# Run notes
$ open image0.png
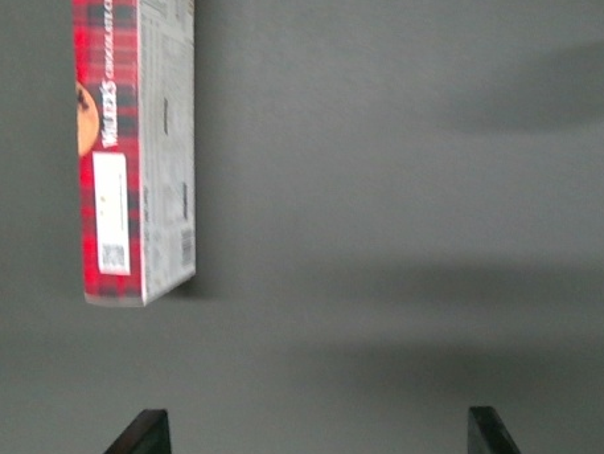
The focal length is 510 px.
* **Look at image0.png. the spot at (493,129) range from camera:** 36.5 centimeters.
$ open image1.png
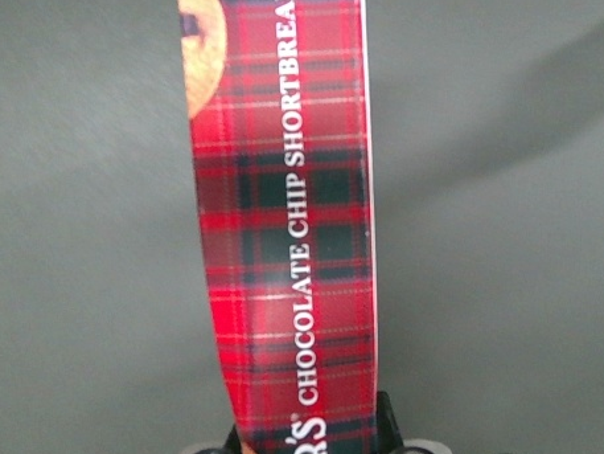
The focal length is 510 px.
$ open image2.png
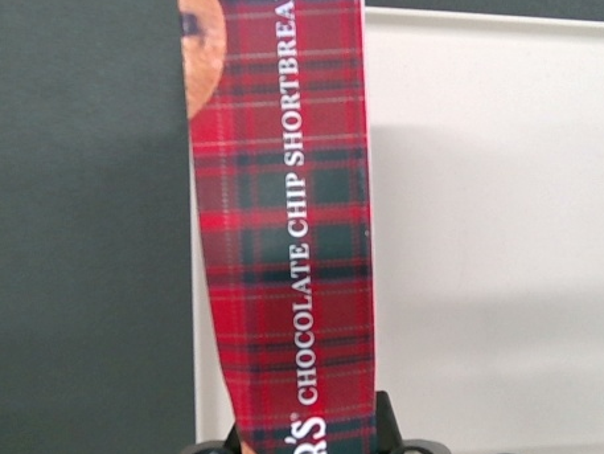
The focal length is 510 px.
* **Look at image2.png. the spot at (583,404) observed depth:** 30.6 centimeters.
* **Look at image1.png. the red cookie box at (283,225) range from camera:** 10.0 centimeters.
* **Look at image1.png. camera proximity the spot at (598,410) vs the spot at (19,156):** The spot at (19,156).
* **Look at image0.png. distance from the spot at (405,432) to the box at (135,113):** 31.0 centimeters.
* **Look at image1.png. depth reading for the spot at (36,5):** 27.6 centimeters.
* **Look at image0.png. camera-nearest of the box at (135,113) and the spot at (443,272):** The box at (135,113).
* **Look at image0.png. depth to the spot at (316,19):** 37.9 centimeters.
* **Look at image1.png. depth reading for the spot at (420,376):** 31.5 centimeters.
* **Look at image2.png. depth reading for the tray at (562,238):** 29.7 centimeters.
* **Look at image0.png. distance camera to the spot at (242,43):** 39.1 centimeters.
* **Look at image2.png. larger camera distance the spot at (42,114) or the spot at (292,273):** The spot at (42,114).
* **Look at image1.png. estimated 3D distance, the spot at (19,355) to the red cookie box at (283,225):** 26.1 centimeters.
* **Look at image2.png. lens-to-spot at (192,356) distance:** 29.8 centimeters.
